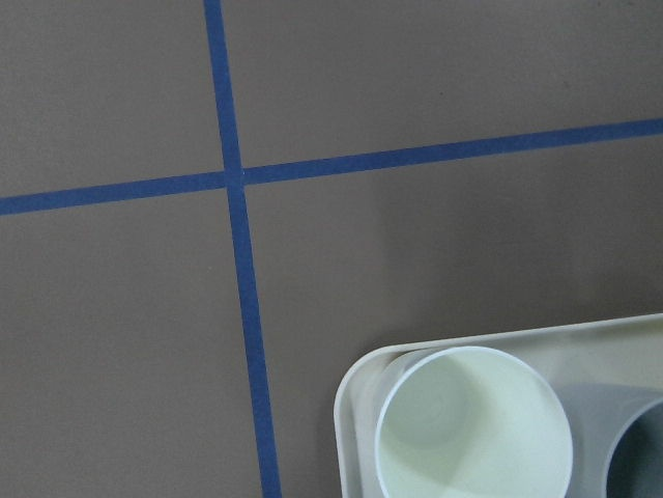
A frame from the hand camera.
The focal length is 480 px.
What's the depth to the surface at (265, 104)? Roughly 28 cm.
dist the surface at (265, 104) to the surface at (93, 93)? Roughly 10 cm.
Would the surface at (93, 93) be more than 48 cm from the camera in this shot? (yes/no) No
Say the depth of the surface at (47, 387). Roughly 26 cm from the viewpoint.
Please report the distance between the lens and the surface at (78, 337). It's roughly 26 cm from the lens.
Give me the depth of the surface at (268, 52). Approximately 29 cm.
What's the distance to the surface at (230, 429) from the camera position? The camera is 26 cm from the surface at (230, 429).
